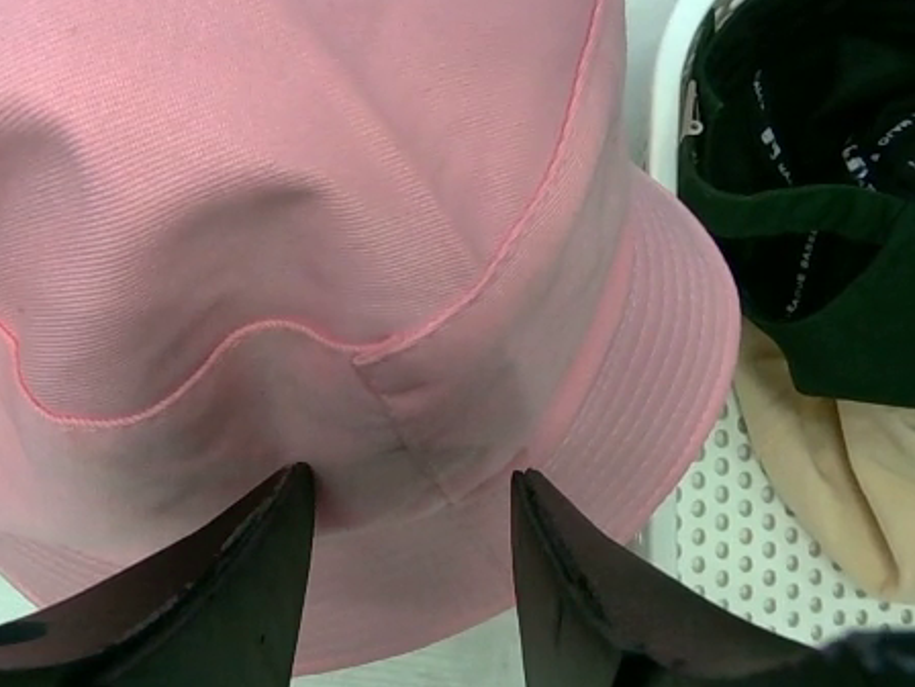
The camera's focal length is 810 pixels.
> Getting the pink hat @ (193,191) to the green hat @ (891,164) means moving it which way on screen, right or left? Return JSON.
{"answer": "right"}
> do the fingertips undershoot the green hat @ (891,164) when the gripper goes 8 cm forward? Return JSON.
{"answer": true}
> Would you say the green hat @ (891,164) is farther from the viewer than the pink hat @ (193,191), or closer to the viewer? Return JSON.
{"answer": "farther"}
